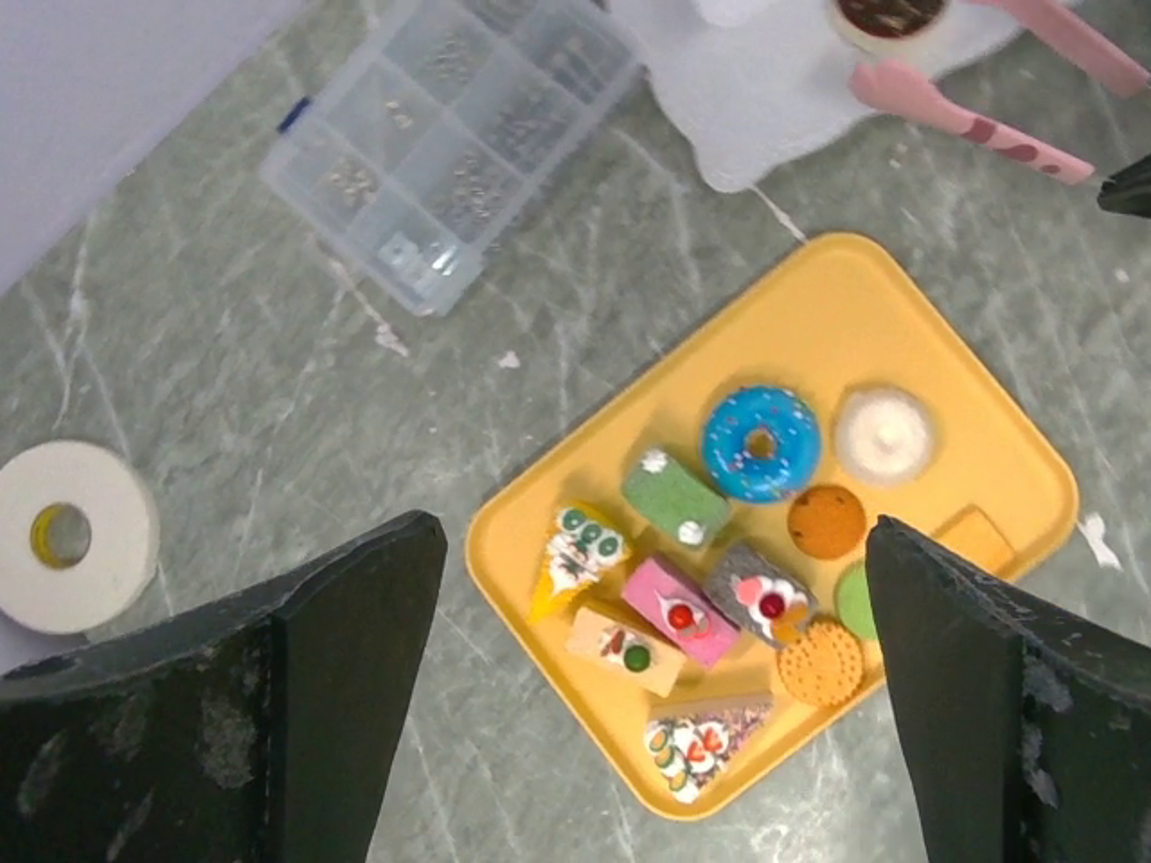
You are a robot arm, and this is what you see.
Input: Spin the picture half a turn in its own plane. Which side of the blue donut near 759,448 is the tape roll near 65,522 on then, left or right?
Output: Right.
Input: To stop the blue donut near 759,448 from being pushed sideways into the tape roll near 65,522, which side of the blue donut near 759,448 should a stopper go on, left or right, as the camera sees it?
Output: Left.
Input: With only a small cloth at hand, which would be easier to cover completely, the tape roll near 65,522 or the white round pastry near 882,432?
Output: The white round pastry.
